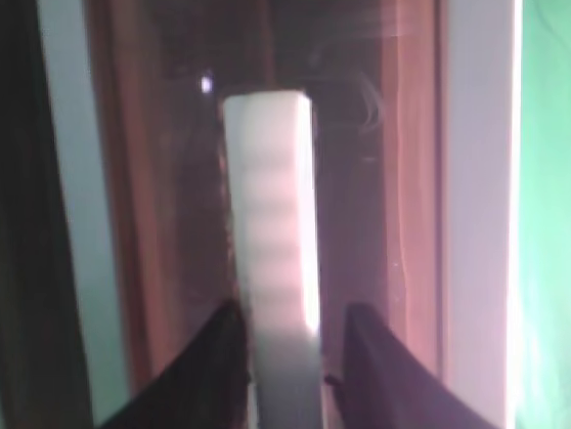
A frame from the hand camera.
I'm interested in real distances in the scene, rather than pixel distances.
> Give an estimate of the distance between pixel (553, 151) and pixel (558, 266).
78 millimeters
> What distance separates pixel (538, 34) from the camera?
299 millimeters
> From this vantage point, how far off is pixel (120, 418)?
72 millimeters
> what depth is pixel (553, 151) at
316 millimeters
